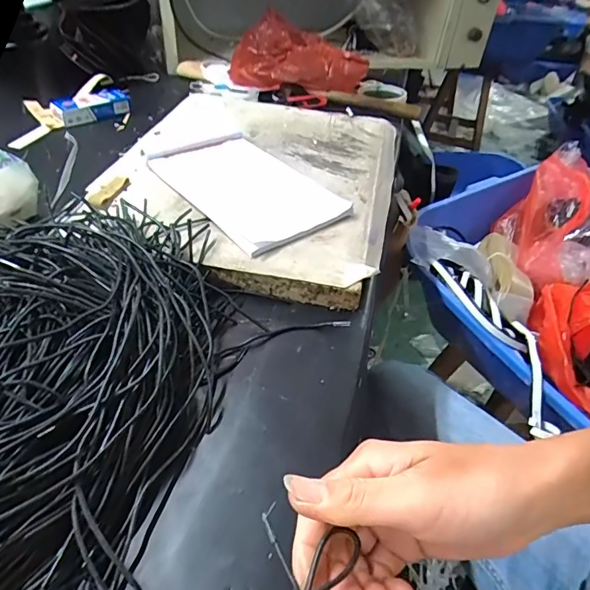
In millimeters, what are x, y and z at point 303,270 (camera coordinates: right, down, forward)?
(7, -22, 400)

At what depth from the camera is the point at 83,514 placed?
0.774 feet

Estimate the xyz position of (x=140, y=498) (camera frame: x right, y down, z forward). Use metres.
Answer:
(-0.089, 0.117, 0.264)

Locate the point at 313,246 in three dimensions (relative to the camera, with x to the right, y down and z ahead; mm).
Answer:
(17, -46, 432)

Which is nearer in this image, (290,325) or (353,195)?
(290,325)

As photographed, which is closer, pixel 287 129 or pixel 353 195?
pixel 353 195

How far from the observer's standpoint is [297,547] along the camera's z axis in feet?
0.69

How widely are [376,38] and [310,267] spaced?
838 millimetres

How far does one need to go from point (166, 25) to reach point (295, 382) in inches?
30.25

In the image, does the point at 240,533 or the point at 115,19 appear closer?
the point at 240,533

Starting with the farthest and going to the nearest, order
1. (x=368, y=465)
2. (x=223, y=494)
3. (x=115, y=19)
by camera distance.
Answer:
(x=115, y=19)
(x=223, y=494)
(x=368, y=465)

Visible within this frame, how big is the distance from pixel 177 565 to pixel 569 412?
0.43m

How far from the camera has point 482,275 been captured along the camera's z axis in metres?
0.64

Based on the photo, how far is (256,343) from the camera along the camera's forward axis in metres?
0.37

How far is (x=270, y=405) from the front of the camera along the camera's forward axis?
0.32 metres

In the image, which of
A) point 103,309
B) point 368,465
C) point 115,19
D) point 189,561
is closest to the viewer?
point 368,465

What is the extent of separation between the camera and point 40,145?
1.996ft

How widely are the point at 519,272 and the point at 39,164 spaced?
0.68 meters

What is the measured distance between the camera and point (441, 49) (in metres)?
1.01

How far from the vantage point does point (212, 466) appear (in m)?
0.29

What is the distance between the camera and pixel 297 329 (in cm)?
37.8

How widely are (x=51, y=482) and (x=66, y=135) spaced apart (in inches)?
20.52

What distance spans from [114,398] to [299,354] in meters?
0.14
